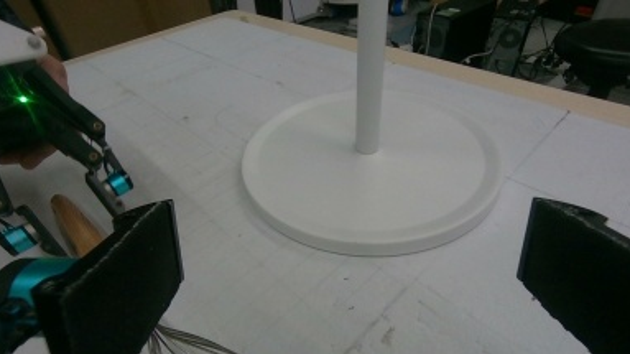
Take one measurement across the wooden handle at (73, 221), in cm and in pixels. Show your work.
Actual span ≈ 1.8 cm
Endpoints: (61, 233), (81, 214)
Apparent span = √((81 - 61)² + (233 - 214)²) = 28 px
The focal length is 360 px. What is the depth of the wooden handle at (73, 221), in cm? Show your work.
Distance from the camera = focal length · actual span / apparent span = 360 · 1.8 / 28 = 23.1 cm
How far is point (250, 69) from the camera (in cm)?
47.0
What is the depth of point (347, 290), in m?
0.21
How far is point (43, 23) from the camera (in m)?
1.62
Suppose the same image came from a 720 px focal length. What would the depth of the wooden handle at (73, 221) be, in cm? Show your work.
Distance from the camera = focal length · actual span / apparent span = 720 · 1.8 / 28 = 46.3 cm
